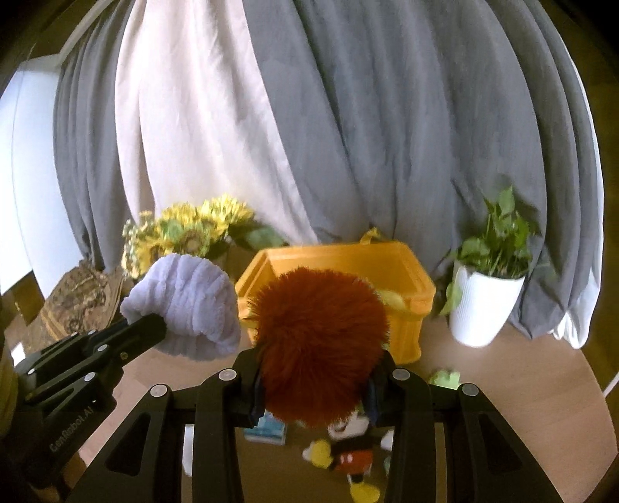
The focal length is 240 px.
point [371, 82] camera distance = 33.1 cm
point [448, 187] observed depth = 36.9 cm
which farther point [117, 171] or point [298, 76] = point [117, 171]
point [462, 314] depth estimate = 34.7 cm
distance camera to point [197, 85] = 37.5 cm
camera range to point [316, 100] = 34.7 cm
